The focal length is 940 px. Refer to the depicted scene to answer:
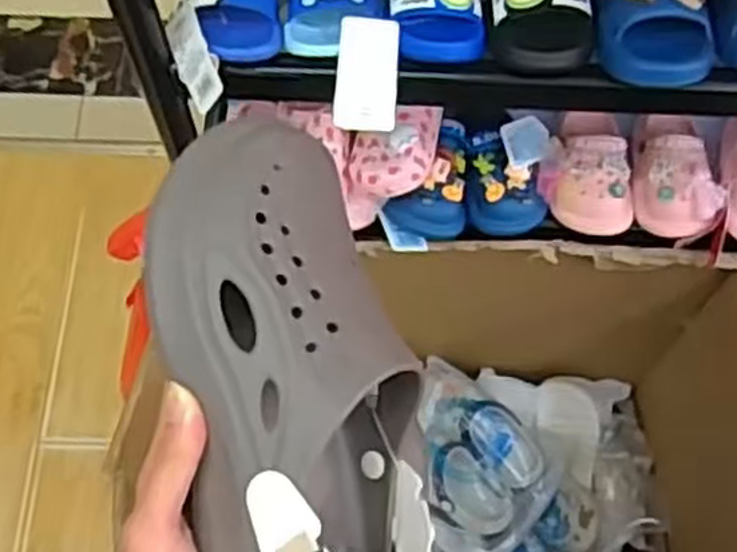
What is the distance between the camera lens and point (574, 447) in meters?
1.340

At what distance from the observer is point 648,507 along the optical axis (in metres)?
1.338

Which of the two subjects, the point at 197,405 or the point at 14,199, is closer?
the point at 197,405

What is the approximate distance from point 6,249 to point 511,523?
1113 mm

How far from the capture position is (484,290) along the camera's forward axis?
1.365m

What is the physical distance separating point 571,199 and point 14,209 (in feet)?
4.051

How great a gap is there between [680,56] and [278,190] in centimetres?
45.5

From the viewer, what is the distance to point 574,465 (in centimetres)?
133.4

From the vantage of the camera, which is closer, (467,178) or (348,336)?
(348,336)

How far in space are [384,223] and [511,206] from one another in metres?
0.133

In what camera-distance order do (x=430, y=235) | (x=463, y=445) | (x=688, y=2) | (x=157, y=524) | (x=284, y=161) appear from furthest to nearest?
(x=463, y=445) → (x=430, y=235) → (x=688, y=2) → (x=284, y=161) → (x=157, y=524)

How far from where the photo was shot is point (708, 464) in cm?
100.5

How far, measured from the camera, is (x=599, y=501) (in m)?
1.320

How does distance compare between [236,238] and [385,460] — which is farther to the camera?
[385,460]

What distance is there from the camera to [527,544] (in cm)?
130.4

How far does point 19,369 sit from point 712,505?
122.4 centimetres

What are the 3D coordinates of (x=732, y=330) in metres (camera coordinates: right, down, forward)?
(0.394, 0.059, 1.013)

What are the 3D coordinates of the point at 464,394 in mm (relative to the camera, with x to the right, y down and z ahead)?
(133, 164, 1296)

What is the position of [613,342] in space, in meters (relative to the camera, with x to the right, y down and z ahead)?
(0.345, 0.094, 1.324)

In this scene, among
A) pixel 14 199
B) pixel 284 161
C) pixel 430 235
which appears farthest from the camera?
pixel 14 199

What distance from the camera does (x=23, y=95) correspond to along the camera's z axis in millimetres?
1950

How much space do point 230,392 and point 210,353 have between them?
0.020m

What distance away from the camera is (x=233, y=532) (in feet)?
1.337
